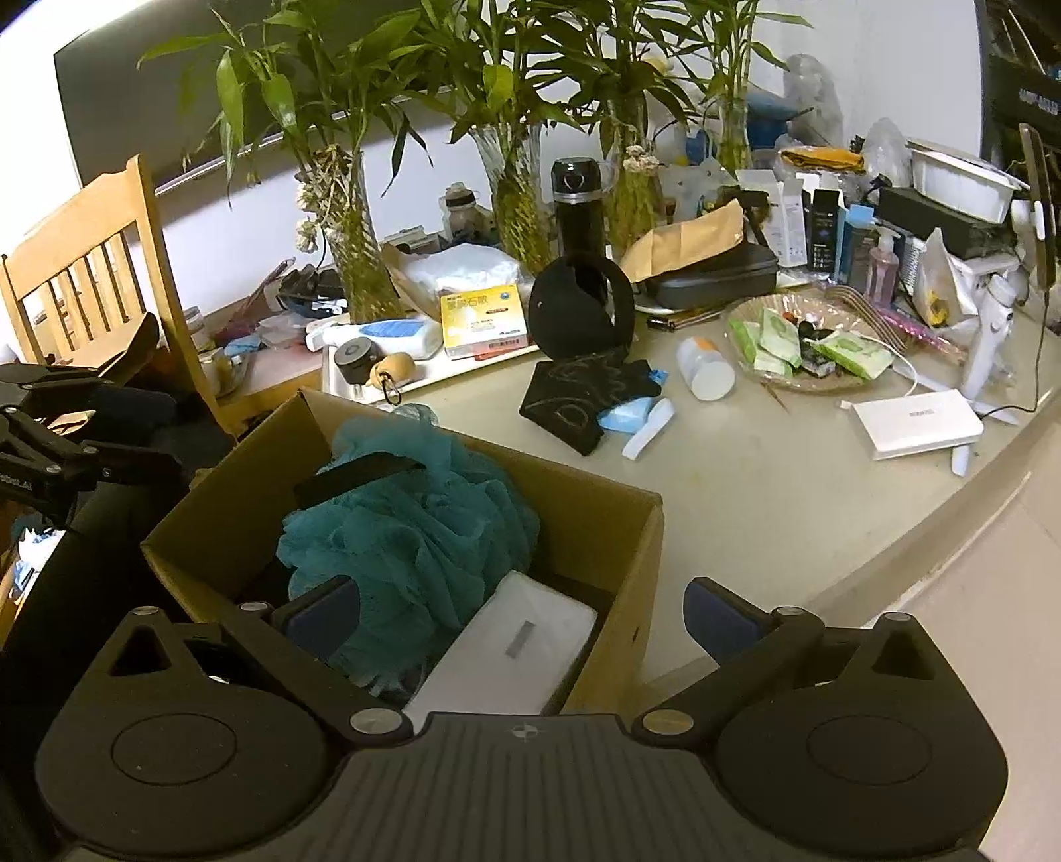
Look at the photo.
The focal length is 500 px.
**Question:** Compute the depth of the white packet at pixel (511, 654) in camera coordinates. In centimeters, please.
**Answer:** The depth is 20.1cm.

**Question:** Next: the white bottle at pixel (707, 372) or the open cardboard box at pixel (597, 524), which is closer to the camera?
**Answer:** The open cardboard box, it seems.

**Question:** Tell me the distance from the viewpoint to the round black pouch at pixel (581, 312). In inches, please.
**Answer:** Its depth is about 21.8in.

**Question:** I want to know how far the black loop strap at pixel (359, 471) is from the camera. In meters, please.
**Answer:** Its depth is about 0.218m.

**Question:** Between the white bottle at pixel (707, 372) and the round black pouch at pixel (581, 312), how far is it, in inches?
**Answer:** 6.2in

